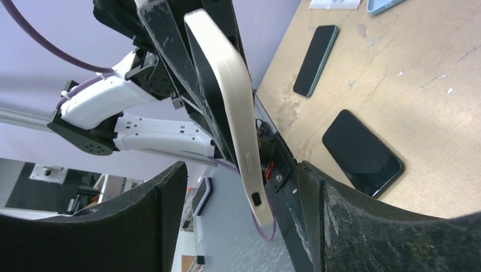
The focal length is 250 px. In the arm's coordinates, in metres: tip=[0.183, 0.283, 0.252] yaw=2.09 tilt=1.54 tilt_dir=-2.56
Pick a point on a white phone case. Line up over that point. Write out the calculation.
White phone case: pixel (224, 59)
Where the gripper would land: (462, 216)
Gap right in the picture ≈ 0.060 m, after correcting for the viewing angle (in raw pixels, the point is left of the landing spot)
Gap up in the picture ≈ 0.008 m
Picture right, in the arm's axes = (cos(yaw), sin(yaw)) = (cos(2.09), sin(2.09)) = (-0.496, 0.868)
Picture up, in the arm's axes = (-sin(yaw), cos(yaw)) = (-0.868, -0.496)
Move = gap right * picture right + gap up * picture up = 0.060 * (-0.496, 0.868) + 0.008 * (-0.868, -0.496) = (-0.037, 0.048) m
New position = tip + move = (0.183, 0.283) + (-0.037, 0.048) = (0.146, 0.331) m
Length of the move = sqrt((-0.037)^2 + 0.048^2) = 0.061 m
Lined up already (within 0.02 m)? 0.061 >= 0.02, so no
